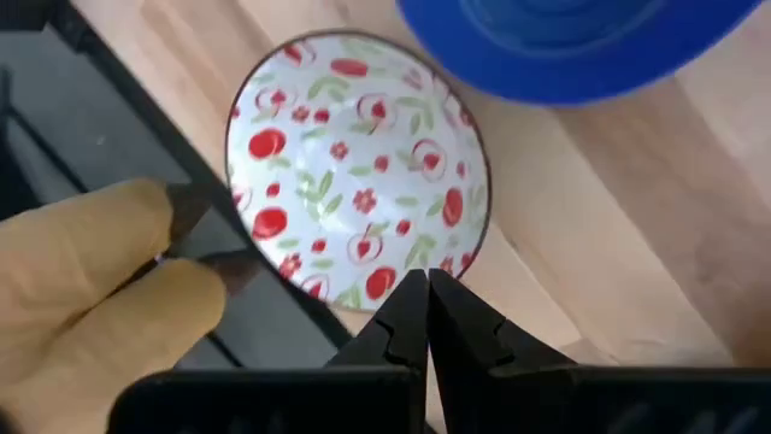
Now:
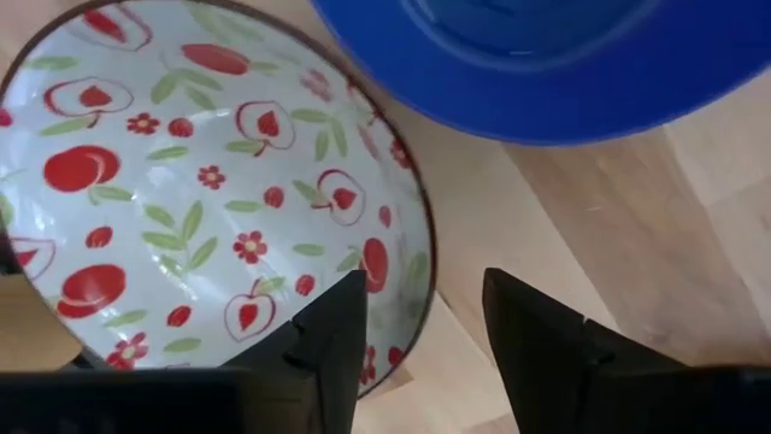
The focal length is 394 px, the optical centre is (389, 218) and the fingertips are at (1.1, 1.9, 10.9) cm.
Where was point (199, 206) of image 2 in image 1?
[331, 172]
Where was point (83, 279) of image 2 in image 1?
[265, 215]
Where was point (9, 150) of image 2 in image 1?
[236, 132]
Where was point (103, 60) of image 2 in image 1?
[287, 75]
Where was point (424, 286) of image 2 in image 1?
[484, 207]
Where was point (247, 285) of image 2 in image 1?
[363, 227]
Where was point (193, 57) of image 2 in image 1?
[335, 68]
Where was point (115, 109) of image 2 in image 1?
[287, 104]
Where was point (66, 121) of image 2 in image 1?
[263, 113]
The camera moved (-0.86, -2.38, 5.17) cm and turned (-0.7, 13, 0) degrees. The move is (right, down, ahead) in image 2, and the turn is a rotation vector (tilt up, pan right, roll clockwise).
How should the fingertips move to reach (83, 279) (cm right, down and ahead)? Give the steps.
In image 1: (265, 215)
Lens distortion: small
Corrected for the turn = (265, 215) rotated by (0.7, -13, 0) degrees = (157, 210)
Parallax in x = 157 - 83 = 74 px
Pixels from centre = 157 - 389 = -232 px
Depth = (focal length · move right - pixels from centre · move ahead) / parallax = (394 · (-0.86) - (-232) · 5.17) / 74 = (-338.84 - (-1199.44)) / 74 = 860.6 / 74 = 11.6 cm
Right of the camera = (x - centre x) · depth / focal length = (83 - 389) · 11.6 / 394 = -9.0 cm
Down from the camera = (y - centre y) · depth / focal length = (279 - 218) · 11.6 / 394 = 1.8 cm
From the fingertips = (right, down, depth) - fingertips = (-9.0, 1.8, 11.6) - (1.1, 1.9, 10.9) = (-10.1, -0.1, 0.7) cm
Between the fingers? no
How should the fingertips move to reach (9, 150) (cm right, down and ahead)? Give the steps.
In image 1: (236, 132)
Lens distortion: small
Corrected for the turn = (236, 132) rotated by (0.7, -13, 0) degrees = (120, 116)
Parallax in x = 120 - 9 = 111 px
Pixels from centre = 120 - 389 = -269 px
Depth = (focal length · move right - pixels from centre · move ahead) / parallax = (394 · (-0.86) - (-269) · 5.17) / 111 = (-338.84 - (-1390.73)) / 111 = 1051.89 / 111 = 9.5 cm
Right of the camera = (x - centre x) · depth / focal length = (9 - 389) · 9.5 / 394 = -9.2 cm
Down from the camera = (y - centre y) · depth / focal length = (150 - 218) · 9.5 / 394 = -1.6 cm
From the fingertips = (right, down, depth) - fingertips = (-9.2, -1.6, 9.5) - (1.1, 1.9, 10.9) = (-10.3, -3.5, -1.4) cm
Between the fingers? no
